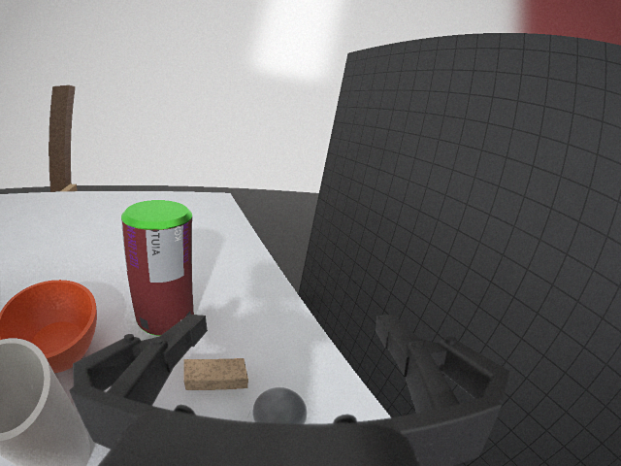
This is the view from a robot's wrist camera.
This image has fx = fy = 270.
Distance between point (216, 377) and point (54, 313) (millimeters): 190
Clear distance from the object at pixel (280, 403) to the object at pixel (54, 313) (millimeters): 144
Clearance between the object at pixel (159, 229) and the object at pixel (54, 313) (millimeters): 37
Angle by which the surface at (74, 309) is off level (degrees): 57
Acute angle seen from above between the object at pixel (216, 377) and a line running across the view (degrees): 19
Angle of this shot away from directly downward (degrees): 69
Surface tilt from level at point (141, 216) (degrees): 1
